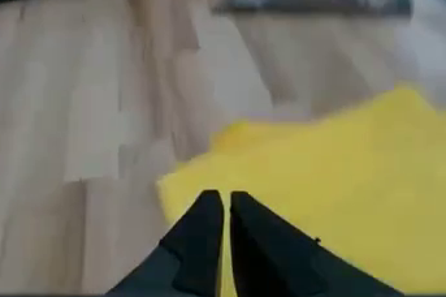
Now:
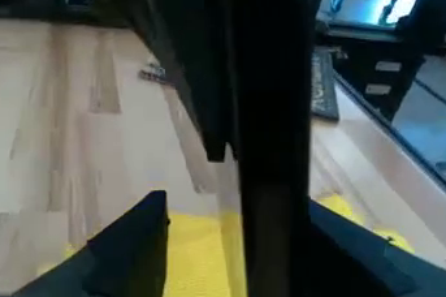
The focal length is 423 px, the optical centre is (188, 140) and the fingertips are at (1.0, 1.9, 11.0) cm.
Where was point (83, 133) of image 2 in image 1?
[172, 73]
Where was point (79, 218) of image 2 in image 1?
[180, 139]
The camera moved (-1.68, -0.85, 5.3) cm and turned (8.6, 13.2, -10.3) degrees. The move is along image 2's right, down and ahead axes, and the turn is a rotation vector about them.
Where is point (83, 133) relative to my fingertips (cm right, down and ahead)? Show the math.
In image 1: (172, 73)
Lens distortion: small
Corrected for the turn = (172, 73) rotated by (-8.6, -13.2, 10.3) degrees = (80, 125)
Disparity in y = 125 - 133 = -8 px, too small to triangulate
Depth by eye ~ 35.8 cm
Right of the camera = (x - centre x) * depth / focal length = (83 - 188) * 35.8 / 423 = -8.9 cm
Down from the camera = (y - centre y) * depth / focal length = (133 - 140) * 35.8 / 423 = -0.6 cm
From the fingertips = (right, down, depth) - fingertips = (-8.9, -0.6, 35.8) - (1.0, 1.9, 11.0) = (-9.9, -2.5, 24.8) cm
Between the fingers? no
